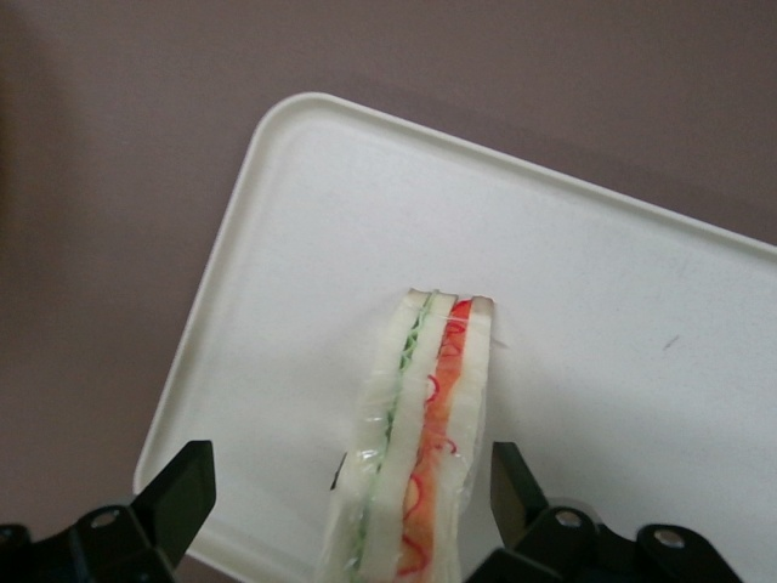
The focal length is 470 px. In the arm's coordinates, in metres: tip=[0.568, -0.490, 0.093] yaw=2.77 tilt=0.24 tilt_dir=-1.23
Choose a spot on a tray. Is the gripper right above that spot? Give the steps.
Tray: at (607, 315)
Where the gripper would land: (375, 424)
Error right in the picture: about 0.109 m
Error up in the picture: about 0.043 m
Picture right, in the arm's axes = (cos(yaw), sin(yaw)) = (cos(2.77), sin(2.77)) = (-0.932, 0.363)
Picture up, in the arm's axes = (-sin(yaw), cos(yaw)) = (-0.363, -0.932)
Move = error right * picture right + error up * picture up = 0.109 * (-0.932, 0.363) + 0.043 * (-0.363, -0.932) = (-0.117, -0.001) m
Target = tip + move = (0.568, -0.490) + (-0.117, -0.001) = (0.451, -0.491) m
Distance to move = sqrt((-0.117)^2 + (-0.001)^2) = 0.117 m
Lined up (within 0.02 m)? 0.117 >= 0.02, so no
